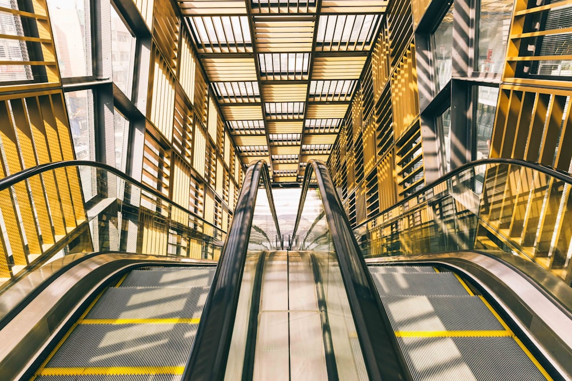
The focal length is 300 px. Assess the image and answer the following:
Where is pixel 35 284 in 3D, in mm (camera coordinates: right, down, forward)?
(-1446, 544, 1739)

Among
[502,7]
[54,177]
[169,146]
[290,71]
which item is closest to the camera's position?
[54,177]

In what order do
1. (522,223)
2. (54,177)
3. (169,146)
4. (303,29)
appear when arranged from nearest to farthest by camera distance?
(522,223)
(54,177)
(169,146)
(303,29)

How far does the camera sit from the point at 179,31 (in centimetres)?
754

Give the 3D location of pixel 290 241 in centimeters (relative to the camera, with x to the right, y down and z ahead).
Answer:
(15, 161, 954)

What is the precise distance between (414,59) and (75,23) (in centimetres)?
557

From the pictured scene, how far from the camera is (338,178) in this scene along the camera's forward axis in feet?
52.5

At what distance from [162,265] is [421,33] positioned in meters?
5.85

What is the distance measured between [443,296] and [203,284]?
1.76m

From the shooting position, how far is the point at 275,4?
25.6 feet

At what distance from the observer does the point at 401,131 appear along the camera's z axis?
251 inches

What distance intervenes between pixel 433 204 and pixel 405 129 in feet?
11.2

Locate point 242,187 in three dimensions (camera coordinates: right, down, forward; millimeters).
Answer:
(-352, -23, 2459)

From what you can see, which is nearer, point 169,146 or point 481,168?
point 481,168

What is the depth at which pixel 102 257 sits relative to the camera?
2.39 metres

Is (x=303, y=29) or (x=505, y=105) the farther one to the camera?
(x=303, y=29)

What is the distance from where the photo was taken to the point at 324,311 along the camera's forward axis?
2203mm

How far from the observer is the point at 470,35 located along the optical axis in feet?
13.4

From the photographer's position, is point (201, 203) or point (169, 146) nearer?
point (169, 146)

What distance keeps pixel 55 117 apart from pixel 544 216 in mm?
4394

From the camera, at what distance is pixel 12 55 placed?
9.32ft

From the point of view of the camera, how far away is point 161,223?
3658 millimetres

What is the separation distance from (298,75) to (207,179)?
4849mm
